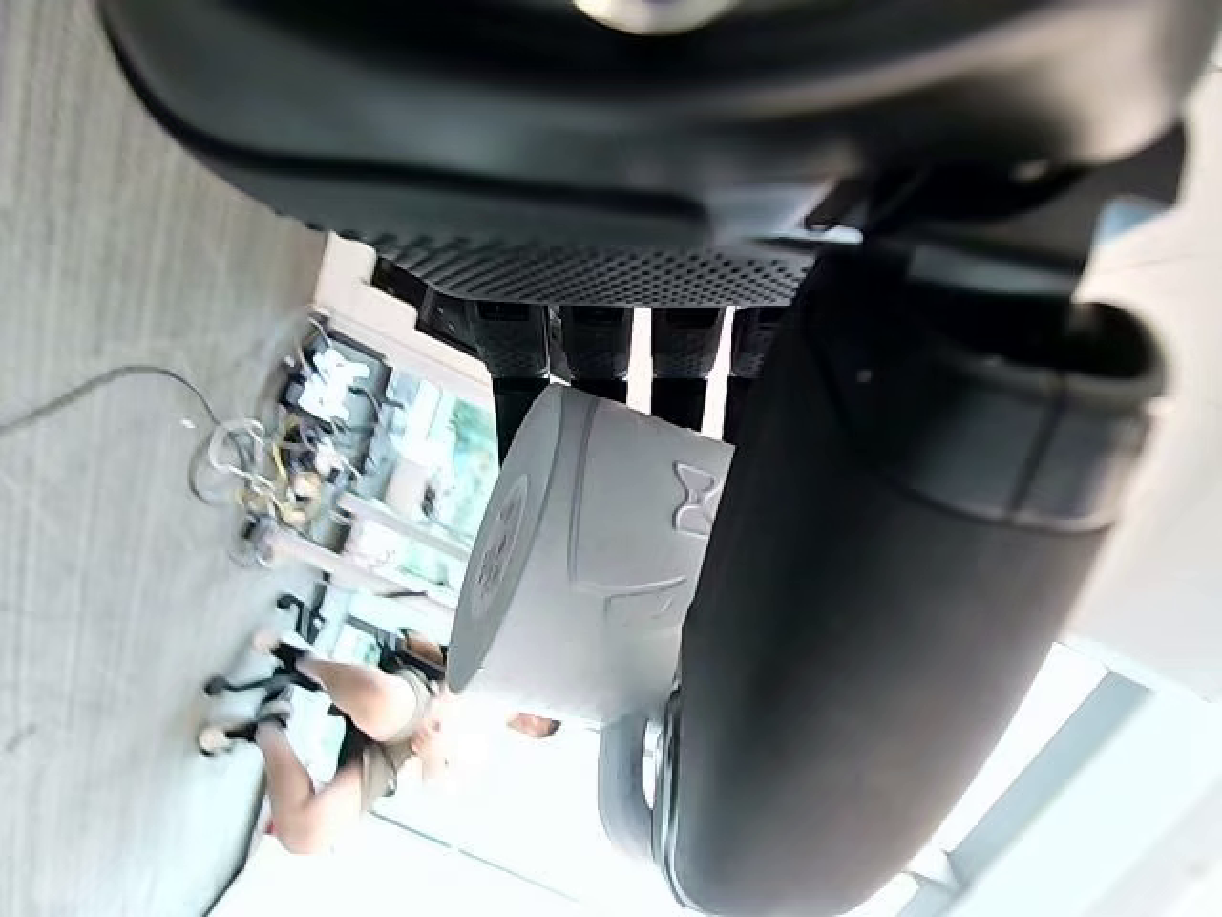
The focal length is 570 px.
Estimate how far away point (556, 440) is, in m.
0.106
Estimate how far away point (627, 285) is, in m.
0.086
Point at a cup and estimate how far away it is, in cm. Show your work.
Pixel: (590, 554)
Opposite edges: (545, 715), (626, 408)
Size in the image = √((626 - 545)² + (715 - 408)²) = 318 px
True size ≈ 5.8 cm
Depth = focal length · true size / size in the image = 570 · 5.8 / 318 = 10.4 cm
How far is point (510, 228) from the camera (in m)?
0.056
